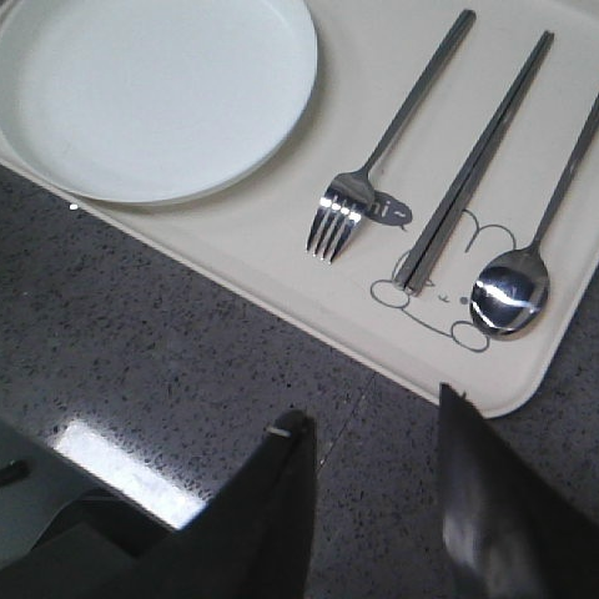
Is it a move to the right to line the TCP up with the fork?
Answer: no
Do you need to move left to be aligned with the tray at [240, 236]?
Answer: yes
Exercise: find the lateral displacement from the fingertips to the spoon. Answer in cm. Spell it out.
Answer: seven centimetres to the right
